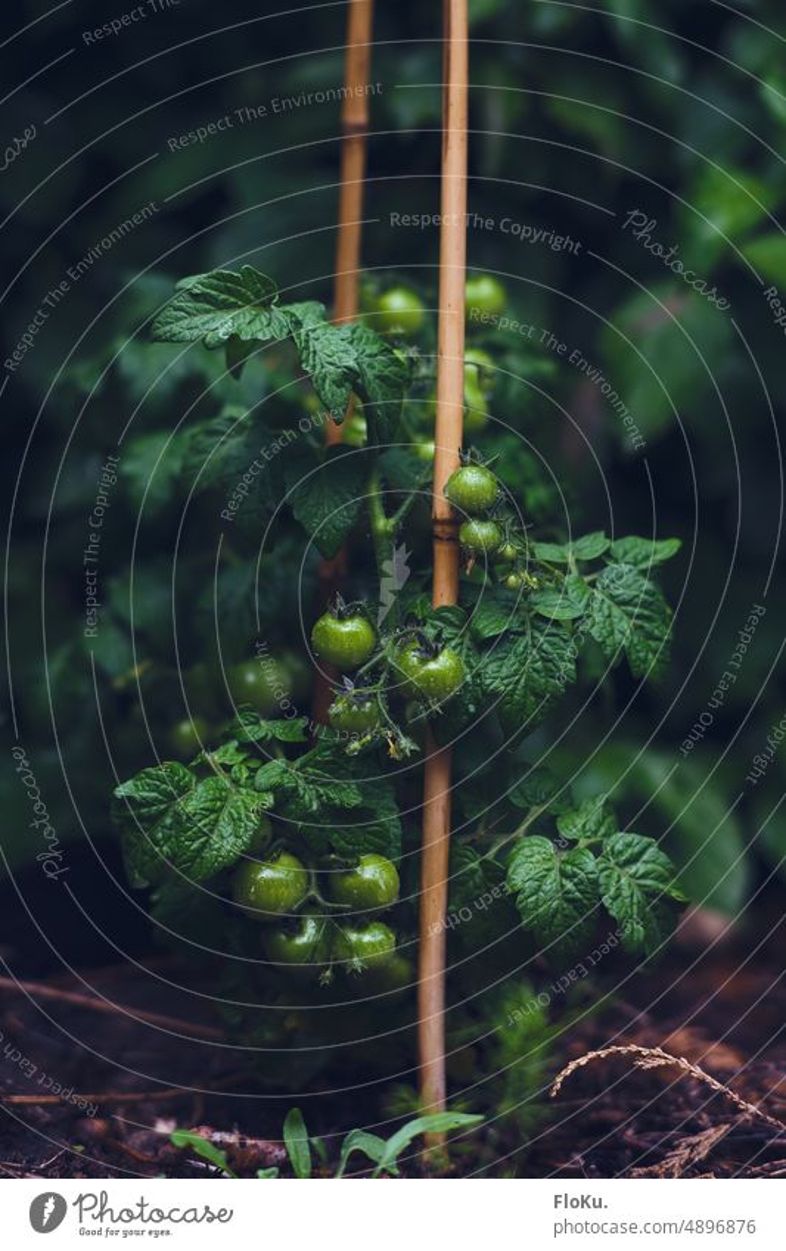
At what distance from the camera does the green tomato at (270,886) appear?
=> 796 mm from the camera.
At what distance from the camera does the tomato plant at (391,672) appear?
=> 811 mm from the camera.
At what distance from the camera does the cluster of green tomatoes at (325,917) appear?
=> 808 mm from the camera.
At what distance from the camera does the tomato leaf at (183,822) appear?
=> 783 mm from the camera.
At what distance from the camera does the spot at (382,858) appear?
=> 811 mm from the camera.
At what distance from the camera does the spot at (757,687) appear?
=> 1109 mm from the camera.
